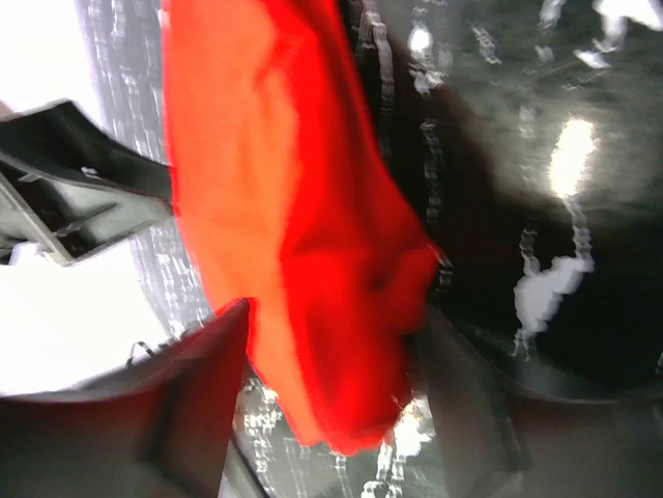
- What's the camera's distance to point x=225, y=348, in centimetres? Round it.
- ~11 cm
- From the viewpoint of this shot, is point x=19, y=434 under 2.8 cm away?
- nope
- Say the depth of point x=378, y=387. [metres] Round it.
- ~0.11 m
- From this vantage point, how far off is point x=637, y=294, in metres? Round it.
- ~0.09 m
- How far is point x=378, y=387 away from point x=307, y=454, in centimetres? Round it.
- ~22 cm
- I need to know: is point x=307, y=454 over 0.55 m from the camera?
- nope
